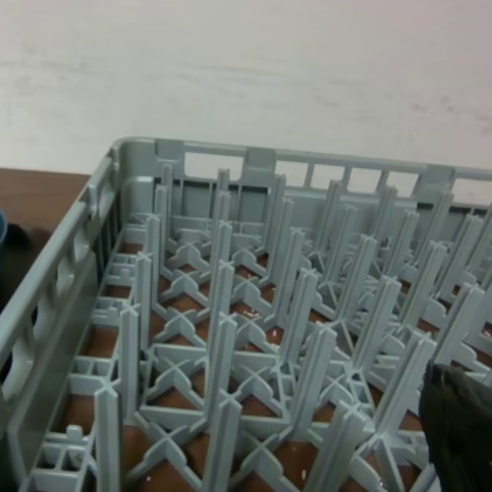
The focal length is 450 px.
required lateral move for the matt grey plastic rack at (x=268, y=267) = right
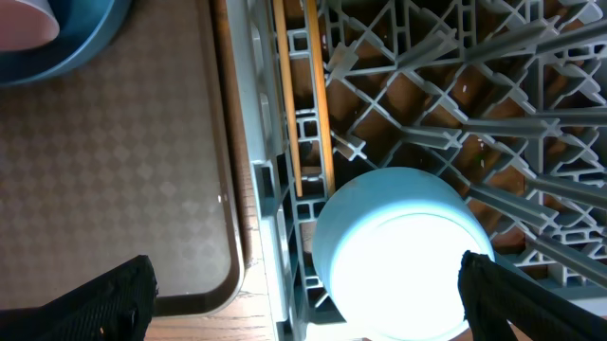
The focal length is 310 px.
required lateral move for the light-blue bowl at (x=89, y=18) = left
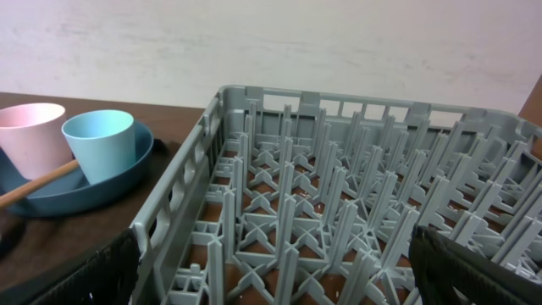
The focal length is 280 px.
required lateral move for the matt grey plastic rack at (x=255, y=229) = left
